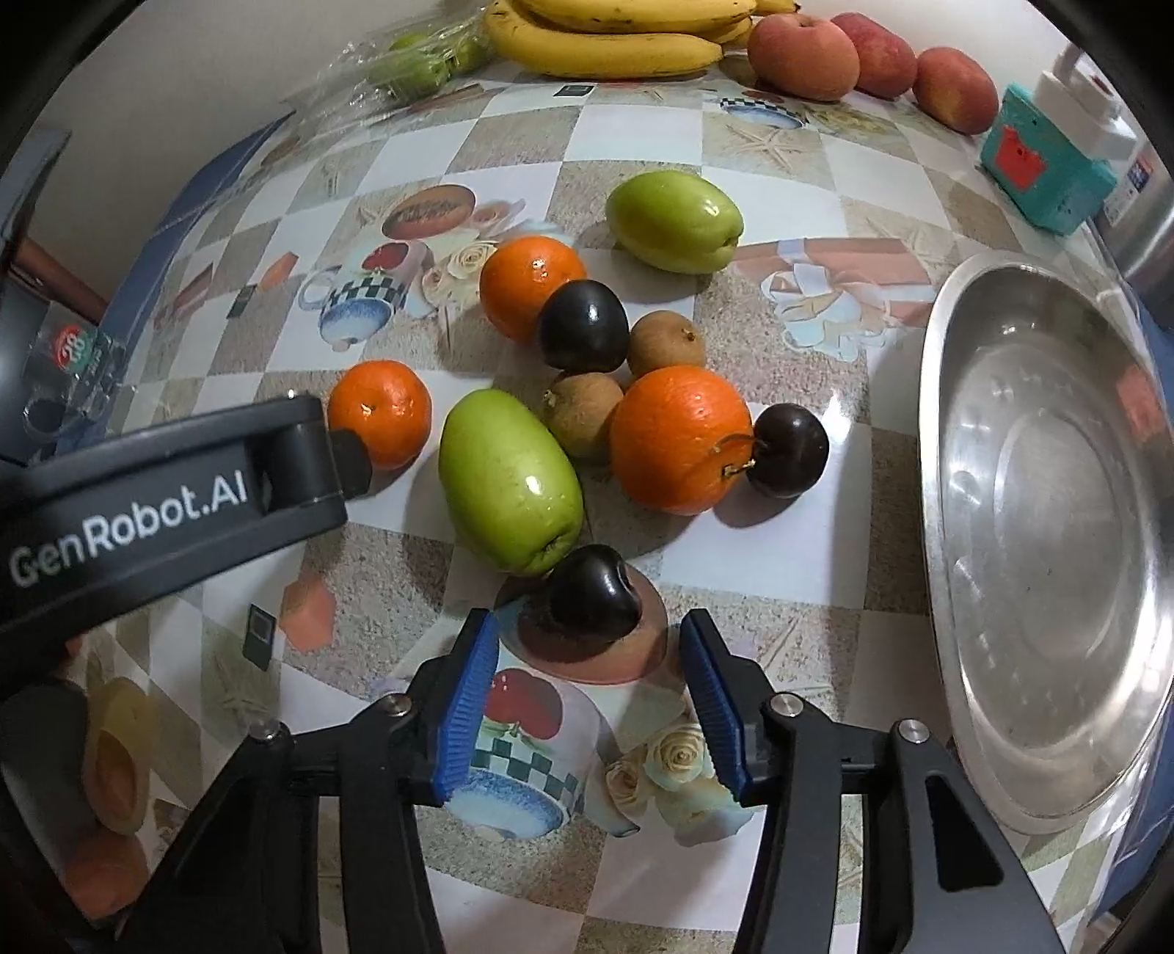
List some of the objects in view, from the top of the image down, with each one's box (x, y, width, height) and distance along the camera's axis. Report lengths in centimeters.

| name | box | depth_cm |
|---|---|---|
| green jujube fruit | [606, 170, 138, 104] | 12.5 |
| orange citrus fruit | [479, 236, 107, 107] | 12.7 |
| brown longan fruit | [627, 310, 79, 69] | 12.6 |
| orange citrus fruit | [327, 360, 105, 110] | 13.0 |
| orange citrus fruit | [610, 365, 144, 150] | 10.5 |
| brown longan fruit | [542, 373, 81, 90] | 12.4 |
| green jujube fruit | [438, 388, 146, 187] | 11.1 |

